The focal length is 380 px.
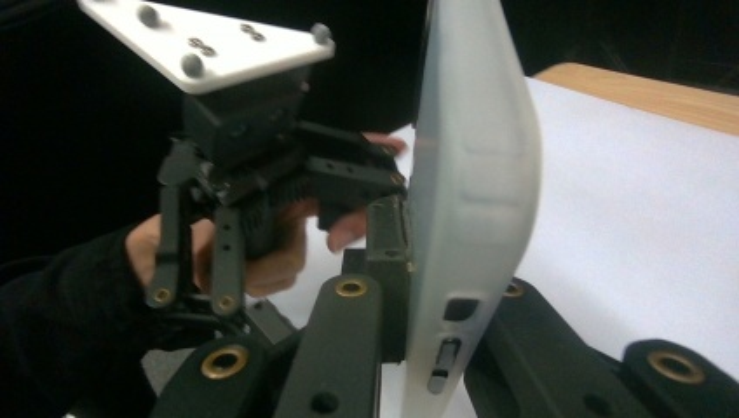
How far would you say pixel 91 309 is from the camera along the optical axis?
222mm

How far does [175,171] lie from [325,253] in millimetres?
240

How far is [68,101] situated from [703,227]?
1028 mm

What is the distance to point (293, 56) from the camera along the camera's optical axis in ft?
0.50

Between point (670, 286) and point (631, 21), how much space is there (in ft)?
4.41

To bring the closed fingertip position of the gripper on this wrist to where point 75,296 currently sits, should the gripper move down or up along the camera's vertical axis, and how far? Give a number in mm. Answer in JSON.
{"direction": "down", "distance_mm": 44}

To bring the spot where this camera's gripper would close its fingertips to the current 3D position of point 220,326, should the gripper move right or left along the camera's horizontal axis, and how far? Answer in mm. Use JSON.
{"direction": "left", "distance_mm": 63}

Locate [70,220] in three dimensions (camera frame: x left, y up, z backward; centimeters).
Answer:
(68.8, -2.5, -86.7)

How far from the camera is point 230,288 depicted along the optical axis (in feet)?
0.46

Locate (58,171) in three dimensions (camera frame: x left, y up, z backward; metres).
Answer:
(0.674, 0.083, -0.817)

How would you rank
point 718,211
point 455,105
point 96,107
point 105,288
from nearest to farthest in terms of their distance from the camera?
point 455,105, point 105,288, point 718,211, point 96,107

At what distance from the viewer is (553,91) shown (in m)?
0.50

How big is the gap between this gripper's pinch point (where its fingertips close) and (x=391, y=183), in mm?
81

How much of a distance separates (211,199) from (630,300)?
0.28m

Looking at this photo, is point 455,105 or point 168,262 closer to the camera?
point 455,105

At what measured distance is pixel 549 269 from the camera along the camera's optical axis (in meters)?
0.30

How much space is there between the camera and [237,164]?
177 mm

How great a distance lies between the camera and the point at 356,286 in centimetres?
7.3

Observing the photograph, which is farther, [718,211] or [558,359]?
[718,211]

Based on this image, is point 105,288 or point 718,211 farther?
point 718,211

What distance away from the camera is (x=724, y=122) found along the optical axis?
38.6 cm

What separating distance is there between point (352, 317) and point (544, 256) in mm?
287

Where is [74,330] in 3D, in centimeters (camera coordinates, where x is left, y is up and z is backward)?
(17.8, -7.3, -22.7)

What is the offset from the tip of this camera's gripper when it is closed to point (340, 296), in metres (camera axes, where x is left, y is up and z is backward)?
(0.014, -0.008, 0.044)

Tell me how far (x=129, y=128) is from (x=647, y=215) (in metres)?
0.96

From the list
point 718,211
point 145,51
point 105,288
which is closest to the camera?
point 145,51

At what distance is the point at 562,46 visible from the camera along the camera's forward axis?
54.63 inches
